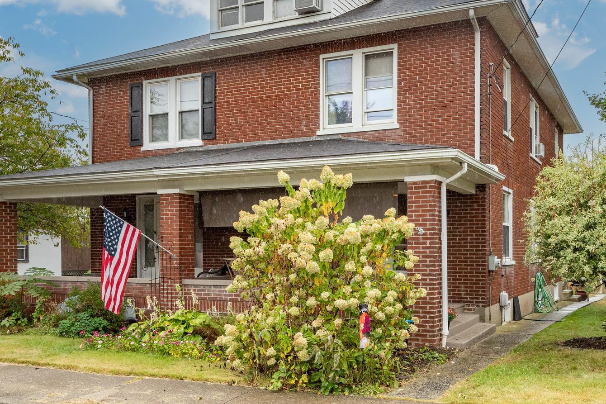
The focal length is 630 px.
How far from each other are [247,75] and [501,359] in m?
8.27

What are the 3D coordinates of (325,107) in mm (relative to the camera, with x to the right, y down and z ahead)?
(477, -1951, 12863)

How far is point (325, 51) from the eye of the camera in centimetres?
1286

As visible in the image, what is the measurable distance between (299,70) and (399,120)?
2.58 metres

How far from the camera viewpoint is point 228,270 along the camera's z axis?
44.7 feet

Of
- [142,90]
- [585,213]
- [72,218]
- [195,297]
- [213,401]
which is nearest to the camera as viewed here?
[213,401]

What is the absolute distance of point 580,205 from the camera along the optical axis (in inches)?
358

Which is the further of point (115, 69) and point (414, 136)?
point (115, 69)

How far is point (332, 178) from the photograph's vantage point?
7.38 meters

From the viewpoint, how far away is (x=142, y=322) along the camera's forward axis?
35.5ft

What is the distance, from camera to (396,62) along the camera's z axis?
12.0 meters

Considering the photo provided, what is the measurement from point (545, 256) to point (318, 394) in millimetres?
4492

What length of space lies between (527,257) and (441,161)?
2377mm

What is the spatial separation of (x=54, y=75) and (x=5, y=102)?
142cm

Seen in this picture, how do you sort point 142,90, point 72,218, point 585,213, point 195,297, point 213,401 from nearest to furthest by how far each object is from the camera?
point 213,401
point 585,213
point 195,297
point 142,90
point 72,218

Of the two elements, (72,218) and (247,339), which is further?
(72,218)

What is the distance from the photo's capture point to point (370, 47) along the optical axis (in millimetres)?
12328

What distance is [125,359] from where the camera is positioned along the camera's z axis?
908 cm

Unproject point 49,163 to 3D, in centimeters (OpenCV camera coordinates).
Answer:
(-669, -104, 1705)

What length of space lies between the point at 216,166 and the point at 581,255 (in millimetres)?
5908

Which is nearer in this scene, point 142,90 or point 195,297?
point 195,297

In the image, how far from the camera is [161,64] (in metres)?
14.7

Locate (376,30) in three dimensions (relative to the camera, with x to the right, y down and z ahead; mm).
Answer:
(1436, -3345, 12082)
